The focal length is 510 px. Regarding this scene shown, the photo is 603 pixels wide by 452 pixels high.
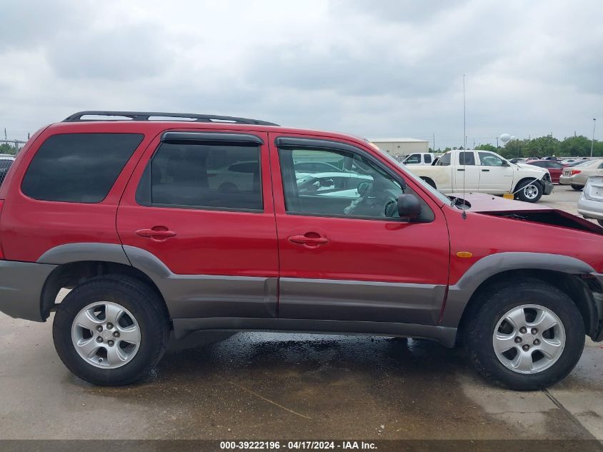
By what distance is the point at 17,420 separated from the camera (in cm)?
329

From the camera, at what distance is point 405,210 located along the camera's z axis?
11.2 ft

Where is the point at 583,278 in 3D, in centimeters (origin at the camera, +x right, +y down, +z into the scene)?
(202, 38, 367)

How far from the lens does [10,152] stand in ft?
42.6

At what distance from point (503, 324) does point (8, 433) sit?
3.30m

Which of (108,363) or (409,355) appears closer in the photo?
(108,363)

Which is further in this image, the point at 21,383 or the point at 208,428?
the point at 21,383

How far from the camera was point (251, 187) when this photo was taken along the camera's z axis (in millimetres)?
3684

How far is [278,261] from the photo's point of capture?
3563mm

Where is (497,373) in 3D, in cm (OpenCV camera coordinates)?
(139, 105, 365)

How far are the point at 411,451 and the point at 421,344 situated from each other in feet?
5.76

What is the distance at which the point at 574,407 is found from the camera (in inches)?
137

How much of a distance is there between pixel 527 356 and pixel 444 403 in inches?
27.3

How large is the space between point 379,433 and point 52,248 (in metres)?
2.53

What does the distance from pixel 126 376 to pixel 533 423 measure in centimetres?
279

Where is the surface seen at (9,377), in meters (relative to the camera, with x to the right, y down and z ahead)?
(-2.24, 1.16, 3.94)

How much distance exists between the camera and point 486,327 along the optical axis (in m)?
3.59

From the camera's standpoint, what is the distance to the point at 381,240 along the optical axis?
3.53 meters

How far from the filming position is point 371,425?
3.22 m

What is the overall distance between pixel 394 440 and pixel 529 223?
5.70ft
